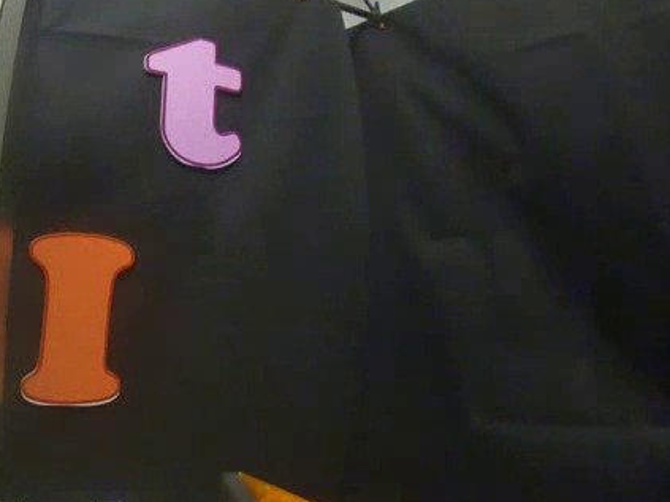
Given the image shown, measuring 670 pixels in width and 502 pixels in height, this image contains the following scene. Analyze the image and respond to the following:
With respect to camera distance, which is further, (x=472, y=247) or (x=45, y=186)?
(x=472, y=247)

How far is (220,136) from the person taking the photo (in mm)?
905

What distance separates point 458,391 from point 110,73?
883mm

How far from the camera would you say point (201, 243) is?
864 mm

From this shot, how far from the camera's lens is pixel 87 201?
2.485ft

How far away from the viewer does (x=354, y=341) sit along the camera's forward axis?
3.305 feet

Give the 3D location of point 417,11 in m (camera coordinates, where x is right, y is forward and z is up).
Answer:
(0.249, 1.037, 0.586)

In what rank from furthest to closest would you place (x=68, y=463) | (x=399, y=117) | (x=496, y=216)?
(x=399, y=117)
(x=496, y=216)
(x=68, y=463)

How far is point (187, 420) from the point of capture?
827 mm

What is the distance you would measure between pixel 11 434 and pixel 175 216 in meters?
0.52

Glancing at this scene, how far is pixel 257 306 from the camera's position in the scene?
90.6 centimetres

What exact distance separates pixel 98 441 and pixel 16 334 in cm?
26.0

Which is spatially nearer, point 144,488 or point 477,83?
point 144,488

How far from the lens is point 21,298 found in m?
0.67

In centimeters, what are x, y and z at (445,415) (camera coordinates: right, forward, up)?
(22.4, 86.7, -31.4)

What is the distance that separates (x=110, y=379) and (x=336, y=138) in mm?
691

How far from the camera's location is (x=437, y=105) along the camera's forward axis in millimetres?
987

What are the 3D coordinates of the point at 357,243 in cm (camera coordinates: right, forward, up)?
(4.6, 103.9, 1.8)

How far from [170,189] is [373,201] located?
42.7 centimetres

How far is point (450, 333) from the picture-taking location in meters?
0.90

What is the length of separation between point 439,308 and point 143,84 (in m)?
0.70

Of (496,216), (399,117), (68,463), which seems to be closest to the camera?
(68,463)
